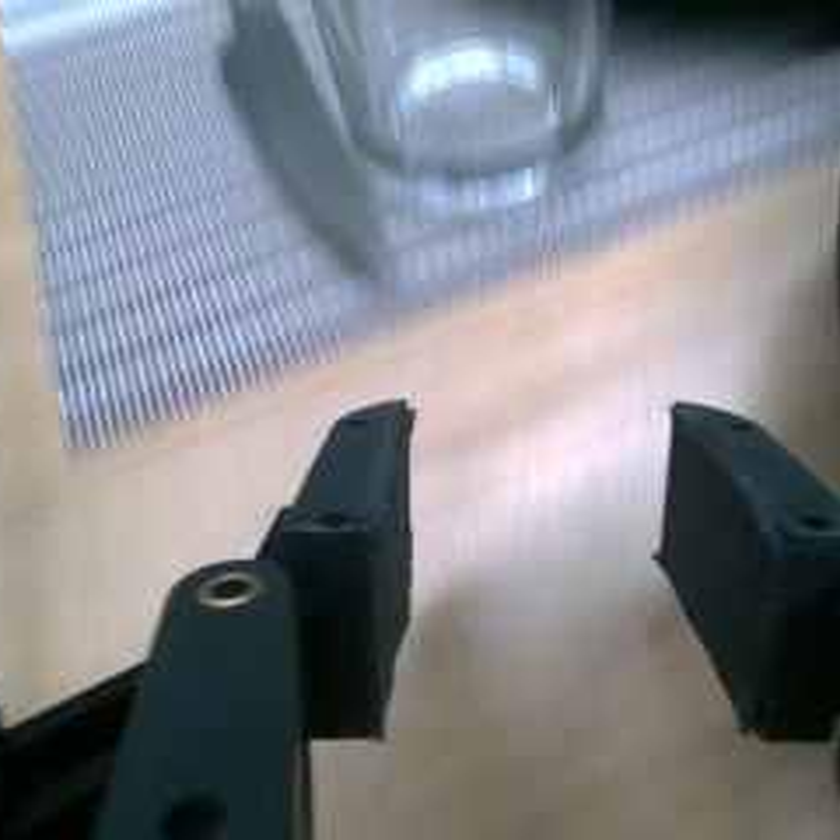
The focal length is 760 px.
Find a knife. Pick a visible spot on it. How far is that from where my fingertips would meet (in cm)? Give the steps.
Where the fingertips would meet: at (538, 466), depth ≈ 11.2 cm
Knife: at (292, 131), depth ≈ 18.2 cm
Forward = object depth − fingertip depth = 18.2 − 11.2 = 7.0 cm
Right of the fingertips ≈ -5.3 cm
Down from the fingertips ≈ -7.7 cm
Distance = √(forward² + right² + down²) = √(7.0² + (-5.3)² + (-7.7)²) = 11.7 cm
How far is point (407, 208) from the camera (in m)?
0.165
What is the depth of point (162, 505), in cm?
13.1
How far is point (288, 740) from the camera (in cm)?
4.9
